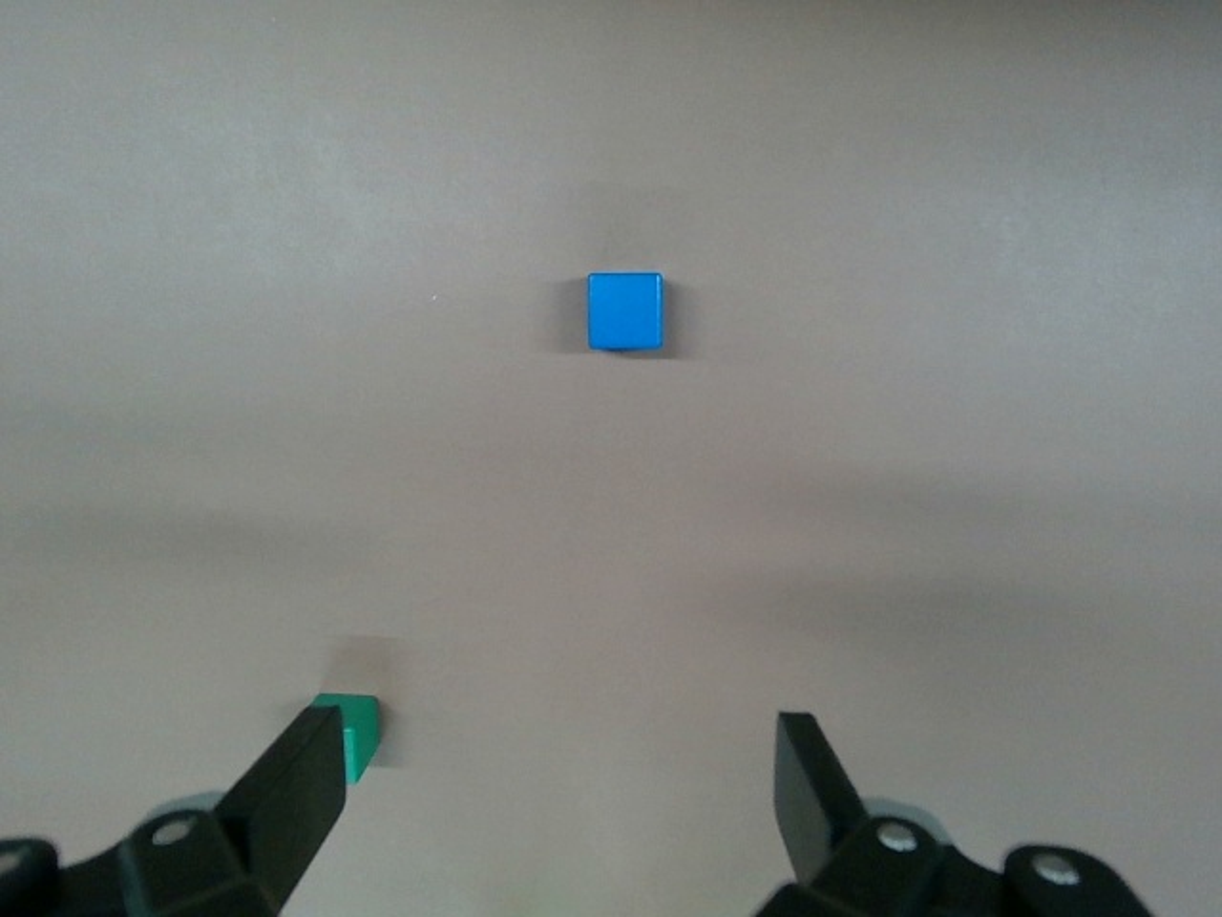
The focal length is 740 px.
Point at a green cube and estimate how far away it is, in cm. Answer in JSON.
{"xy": [358, 707], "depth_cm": 58.6}
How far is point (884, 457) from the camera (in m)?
0.551
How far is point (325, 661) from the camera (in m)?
0.598
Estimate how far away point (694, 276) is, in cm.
52.9
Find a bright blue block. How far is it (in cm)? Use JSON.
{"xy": [625, 300], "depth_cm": 49.0}
